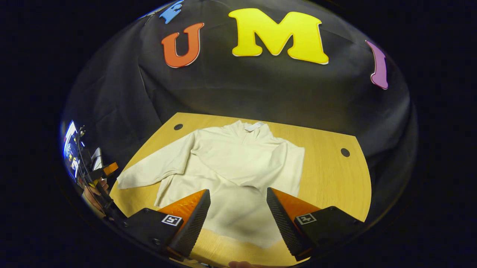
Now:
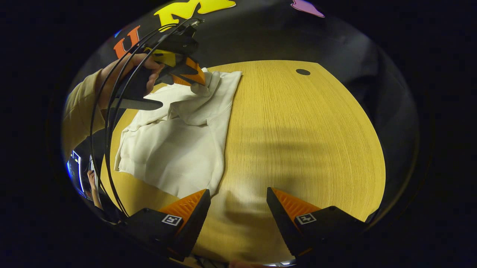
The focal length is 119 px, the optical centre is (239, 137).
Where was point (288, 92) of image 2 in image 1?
[334, 178]
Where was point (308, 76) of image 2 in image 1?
[347, 158]
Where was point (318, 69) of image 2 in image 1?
[355, 148]
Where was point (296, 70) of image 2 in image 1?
[341, 149]
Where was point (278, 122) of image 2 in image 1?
[324, 205]
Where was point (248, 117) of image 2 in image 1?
[309, 199]
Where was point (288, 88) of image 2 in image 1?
[335, 174]
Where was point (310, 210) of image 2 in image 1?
on the gripper
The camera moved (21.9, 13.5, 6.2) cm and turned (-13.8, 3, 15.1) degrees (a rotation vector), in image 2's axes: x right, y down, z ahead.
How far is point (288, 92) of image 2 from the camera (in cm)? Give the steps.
Same point in image 1: (334, 178)
Lens distortion: too large to triangulate
Depth ≈ 27.9 cm
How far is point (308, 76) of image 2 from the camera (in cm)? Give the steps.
Same point in image 1: (347, 158)
Lens distortion: too large to triangulate
Depth ≈ 31.3 cm
